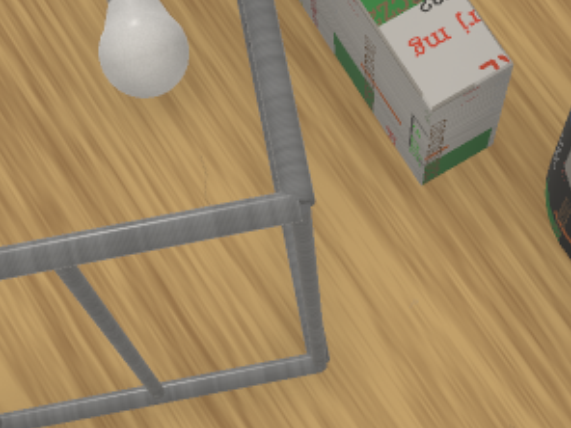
How far does the box @ (392, 12) lie from the point of view of this shot?
Options: 711 millimetres | 412 millimetres | 239 millimetres
=> 412 millimetres
How far off is the bulb @ (137, 29) from the box @ (392, 12)?
Options: 91 millimetres | 50 millimetres
=> 91 millimetres
How far does the camera sit from the bulb @ (137, 29)?
Options: 932 millimetres | 1910 millimetres | 455 millimetres
=> 455 millimetres
depth of pixel (527, 68)
Options: 477 millimetres | 250 millimetres
=> 477 millimetres
What is the depth value of pixel (211, 64)?
Options: 483 millimetres | 263 millimetres
=> 483 millimetres
What is the distance between the camera and pixel (151, 60)?
Options: 952 millimetres | 455 millimetres
=> 455 millimetres
What's the depth of pixel (529, 361) in this frame?
Options: 786 millimetres | 445 millimetres
=> 445 millimetres
